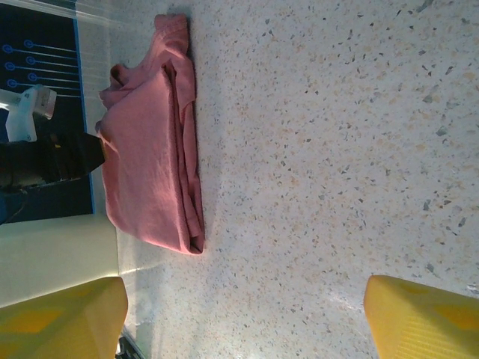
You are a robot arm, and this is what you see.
The lateral shift required before the jaws line up with the cloth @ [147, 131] is 11.7 cm left.
